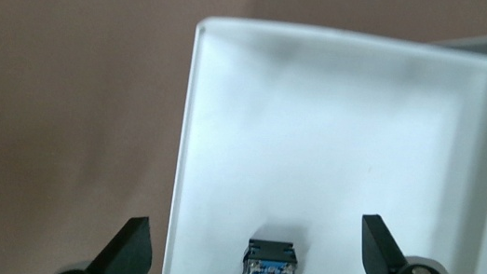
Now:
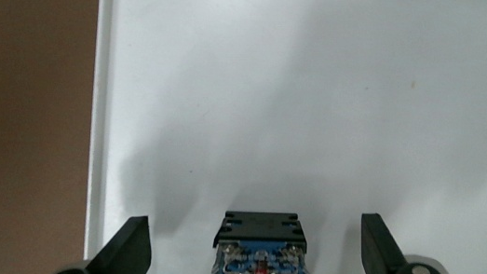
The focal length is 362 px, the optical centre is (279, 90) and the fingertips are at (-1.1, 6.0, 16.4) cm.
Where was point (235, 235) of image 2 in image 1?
[257, 257]
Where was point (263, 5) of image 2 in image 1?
[280, 117]
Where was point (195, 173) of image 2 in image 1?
[232, 215]
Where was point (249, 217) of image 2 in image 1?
[264, 245]
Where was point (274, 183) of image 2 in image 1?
[280, 223]
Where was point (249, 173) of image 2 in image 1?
[265, 217]
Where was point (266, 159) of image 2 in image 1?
[277, 209]
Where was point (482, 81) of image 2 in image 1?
[413, 169]
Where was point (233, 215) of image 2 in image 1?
[254, 242]
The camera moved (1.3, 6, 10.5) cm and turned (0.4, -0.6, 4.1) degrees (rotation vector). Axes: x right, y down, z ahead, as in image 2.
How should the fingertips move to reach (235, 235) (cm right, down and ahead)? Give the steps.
Match in image 1: (257, 257)
Lens distortion: small
Corrected for the turn = (257, 257) rotated by (-0.4, 0.6, -4.1) degrees = (273, 261)
Disparity in x = 273 - 235 = 38 px
Pixels from centre = 273 - 279 = -6 px
Depth = (focal length · move right - pixels from centre · move ahead) / disparity = (362 · 1.3 - (-6) · 10.5) / 38 = (470.6 - (-63)) / 38 = 533.6 / 38 = 14.0 cm
Right of the camera = (x - centre x) · depth / focal length = (235 - 279) · 14.0 / 362 = -1.7 cm
Down from the camera = (y - centre y) · depth / focal length = (235 - 90) · 14.0 / 362 = 5.6 cm
From the fingertips = (right, down, depth) - fingertips = (-1.7, 5.6, 14.0) - (-1.1, 6.0, 16.4) = (-0.6, -0.4, -2.4) cm
Between the fingers? yes
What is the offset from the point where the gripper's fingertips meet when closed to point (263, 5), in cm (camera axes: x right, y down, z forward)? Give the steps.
Match in image 1: (280, 117)
Lens distortion: small
Corrected for the turn = (280, 117) rotated by (-0.4, 0.6, -4.1) degrees = (286, 119)
Disparity in y = 119 - 5 = 114 px
Pixels from centre = 119 - 90 = 29 px
Depth = (focal length · move down - pixels from centre · move ahead) / disparity = (362 · 6 - 29 · 10.5) / 114 = (2172 - 304.5) / 114 = 1867.5 / 114 = 16.4 cm
Right of the camera = (x - centre x) · depth / focal length = (263 - 279) · 16.4 / 362 = -0.7 cm
Down from the camera = (y - centre y) · depth / focal length = (5 - 90) · 16.4 / 362 = -3.9 cm
From the fingertips = (right, down, depth) - fingertips = (-0.7, -3.9, 16.4) - (-1.1, 6.0, 16.4) = (0.4, -9.9, 0.0) cm
Between the fingers? no
